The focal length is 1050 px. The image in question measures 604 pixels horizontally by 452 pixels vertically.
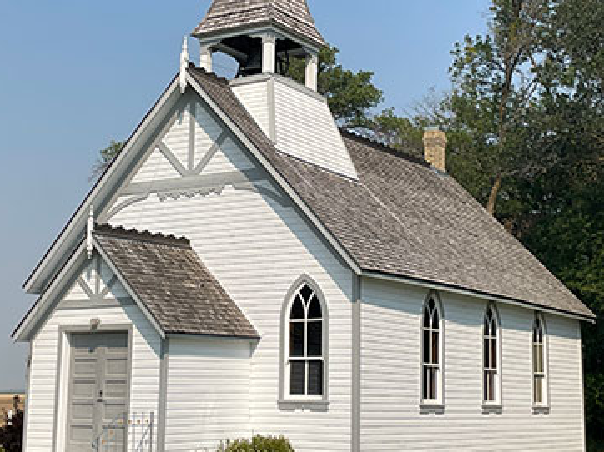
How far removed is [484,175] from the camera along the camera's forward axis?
1532 inches

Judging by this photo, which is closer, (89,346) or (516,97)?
(89,346)

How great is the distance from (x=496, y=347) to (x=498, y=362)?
0.35 m

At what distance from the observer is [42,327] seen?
20.4 metres

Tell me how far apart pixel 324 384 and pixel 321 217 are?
314cm

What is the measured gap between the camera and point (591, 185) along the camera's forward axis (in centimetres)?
3657

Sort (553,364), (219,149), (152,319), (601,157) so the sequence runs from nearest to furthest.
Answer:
(152,319) → (219,149) → (553,364) → (601,157)

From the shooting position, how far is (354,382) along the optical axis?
1950 cm

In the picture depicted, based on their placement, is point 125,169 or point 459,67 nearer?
point 125,169

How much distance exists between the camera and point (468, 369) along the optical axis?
76.9 ft

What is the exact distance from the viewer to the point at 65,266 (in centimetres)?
1986

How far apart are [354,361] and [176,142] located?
20.9ft

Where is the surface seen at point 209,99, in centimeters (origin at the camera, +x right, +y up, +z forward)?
(-191, 261, 2146)

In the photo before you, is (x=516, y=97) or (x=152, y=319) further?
(x=516, y=97)

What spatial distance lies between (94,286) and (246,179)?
3826 millimetres

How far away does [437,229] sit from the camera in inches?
1009

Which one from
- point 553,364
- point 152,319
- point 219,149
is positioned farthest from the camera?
point 553,364

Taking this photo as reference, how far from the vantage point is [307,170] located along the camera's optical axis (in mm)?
22158

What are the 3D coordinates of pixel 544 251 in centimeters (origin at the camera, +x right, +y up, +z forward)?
(830, -85, 3592)

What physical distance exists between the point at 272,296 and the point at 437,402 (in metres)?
4.38

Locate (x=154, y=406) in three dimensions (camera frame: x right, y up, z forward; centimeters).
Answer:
(-262, -319, 1871)

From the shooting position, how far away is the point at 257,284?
20920 millimetres

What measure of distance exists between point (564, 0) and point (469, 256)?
48.6 feet
